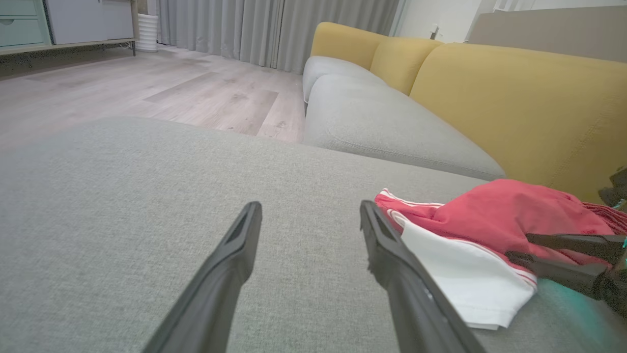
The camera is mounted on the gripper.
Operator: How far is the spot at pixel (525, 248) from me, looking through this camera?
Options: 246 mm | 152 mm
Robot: 246 mm
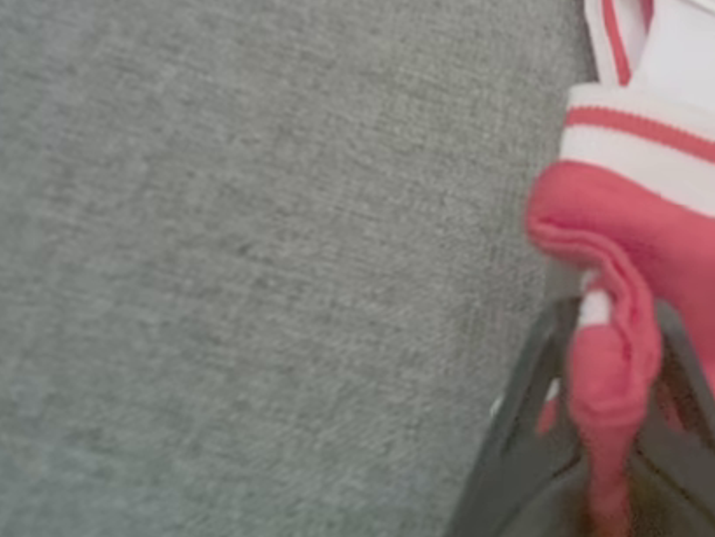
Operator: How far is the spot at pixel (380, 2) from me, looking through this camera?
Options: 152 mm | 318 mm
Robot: 152 mm
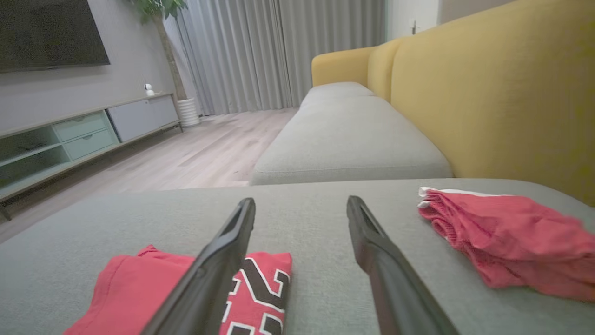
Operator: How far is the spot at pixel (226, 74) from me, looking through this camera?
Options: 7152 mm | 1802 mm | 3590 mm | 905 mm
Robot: 3590 mm
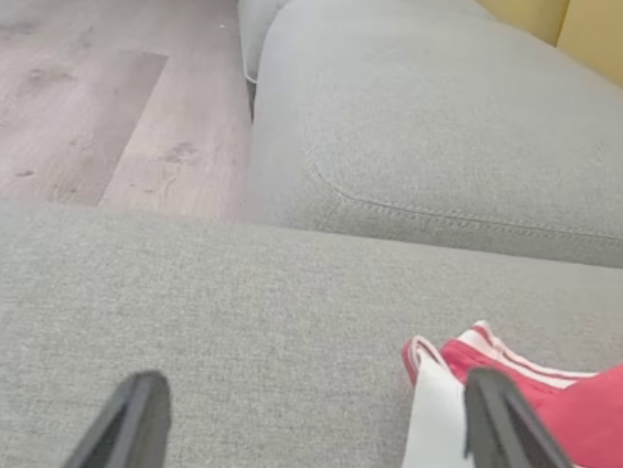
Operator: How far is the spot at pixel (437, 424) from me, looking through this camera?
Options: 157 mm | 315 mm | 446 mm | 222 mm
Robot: 222 mm
